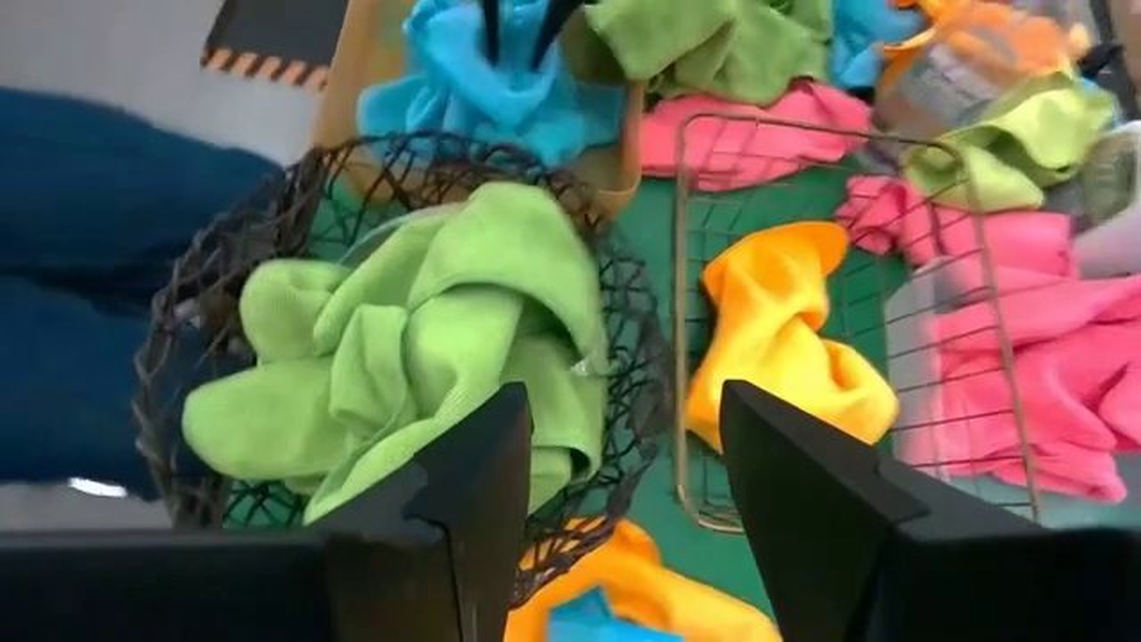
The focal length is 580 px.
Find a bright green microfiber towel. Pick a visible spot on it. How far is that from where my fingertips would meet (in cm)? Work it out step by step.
Where the fingertips would meet: at (622, 417), depth ≈ 10.9 cm
Bright green microfiber towel: at (394, 337), depth ≈ 31.5 cm
Forward = object depth - fingertip depth = 31.5 - 10.9 = 20.6 cm
Right of the fingertips ≈ -10.4 cm
Down from the fingertips ≈ -0.8 cm
Distance = √(forward² + right² + down²) = √(20.6² + (-10.4)² + (-0.8)²) = 23.1 cm
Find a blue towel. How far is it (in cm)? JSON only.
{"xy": [505, 104], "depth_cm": 42.3}
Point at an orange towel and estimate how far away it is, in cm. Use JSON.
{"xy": [762, 282], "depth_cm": 46.5}
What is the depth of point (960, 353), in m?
0.481
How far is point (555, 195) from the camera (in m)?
0.398
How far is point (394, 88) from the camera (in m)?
0.483
